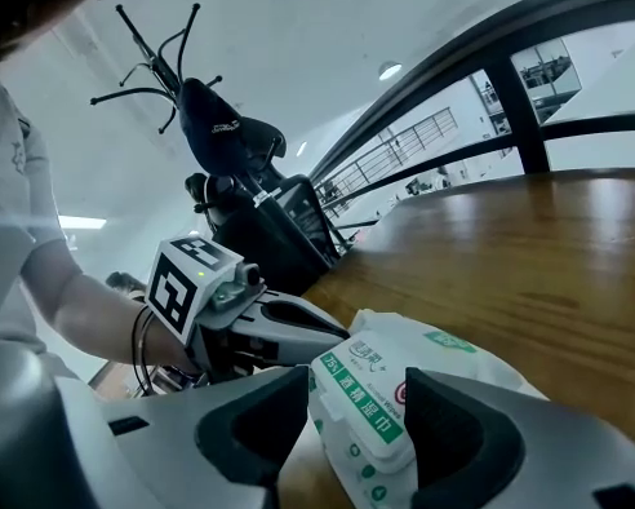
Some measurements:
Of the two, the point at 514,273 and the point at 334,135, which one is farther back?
The point at 334,135 is further away.
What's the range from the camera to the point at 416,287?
Looks like 23.0 cm.
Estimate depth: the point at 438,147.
Close to 468.5 cm.
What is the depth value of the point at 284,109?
Its depth is about 341.5 cm.
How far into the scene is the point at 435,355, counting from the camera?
The point at 435,355 sits about 10.4 cm away.
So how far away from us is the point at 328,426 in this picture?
Roughly 10.3 cm.
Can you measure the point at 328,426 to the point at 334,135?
The distance is about 522.5 cm.
